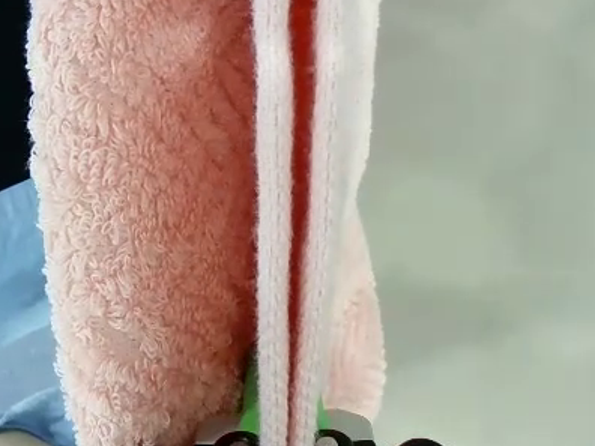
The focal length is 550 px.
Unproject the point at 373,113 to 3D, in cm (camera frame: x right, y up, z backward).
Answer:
(7.0, 10.1, -49.1)

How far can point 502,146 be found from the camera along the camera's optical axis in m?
0.476

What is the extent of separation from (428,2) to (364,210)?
0.673 ft

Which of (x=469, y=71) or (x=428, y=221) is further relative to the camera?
(x=428, y=221)

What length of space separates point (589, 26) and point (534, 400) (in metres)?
0.385

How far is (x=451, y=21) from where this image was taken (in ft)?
1.502

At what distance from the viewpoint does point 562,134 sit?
46.2 centimetres

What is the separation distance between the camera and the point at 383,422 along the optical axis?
1.853 ft

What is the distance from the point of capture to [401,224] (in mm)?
511

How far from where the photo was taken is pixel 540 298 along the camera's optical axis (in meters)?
0.503

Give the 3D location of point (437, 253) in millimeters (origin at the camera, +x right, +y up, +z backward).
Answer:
(135, -29, -511)

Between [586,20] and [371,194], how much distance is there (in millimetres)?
267

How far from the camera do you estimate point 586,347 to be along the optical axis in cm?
50.5

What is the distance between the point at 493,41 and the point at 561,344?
31.0 centimetres

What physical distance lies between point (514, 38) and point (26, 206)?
1.540 ft

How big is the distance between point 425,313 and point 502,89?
229mm

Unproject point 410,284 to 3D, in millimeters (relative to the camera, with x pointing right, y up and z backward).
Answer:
(111, -60, -523)

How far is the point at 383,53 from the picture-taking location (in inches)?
18.71

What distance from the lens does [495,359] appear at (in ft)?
1.725
